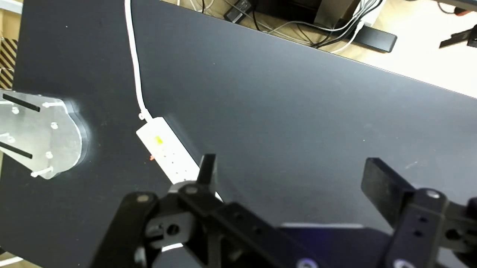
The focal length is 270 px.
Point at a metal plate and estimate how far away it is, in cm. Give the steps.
Pixel: (40, 130)
Endpoints: (42, 96), (42, 176)
Span in the image = 176 - 96 = 80 px
Real span ≈ 18.1 cm
Depth = focal length · real span / span in the image = 270 · 18.1 / 80 = 61.1 cm
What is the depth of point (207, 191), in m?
0.115
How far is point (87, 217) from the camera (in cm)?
64.2
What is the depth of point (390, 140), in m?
0.499
